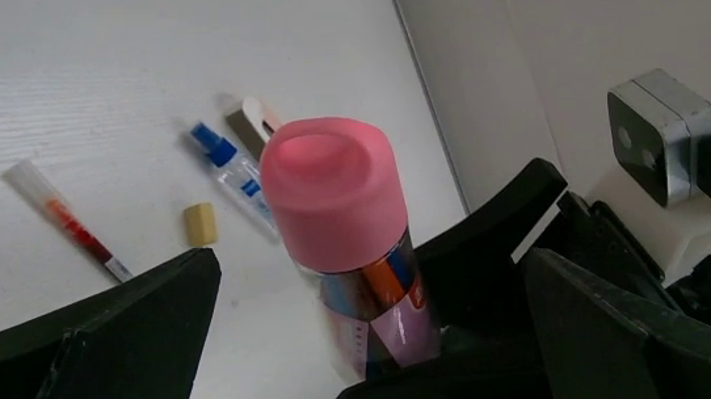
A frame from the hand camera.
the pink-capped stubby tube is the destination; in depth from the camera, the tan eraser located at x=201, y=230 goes closer
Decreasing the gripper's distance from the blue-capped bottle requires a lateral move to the left.
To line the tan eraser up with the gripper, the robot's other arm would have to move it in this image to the right.
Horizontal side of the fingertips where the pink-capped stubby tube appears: left
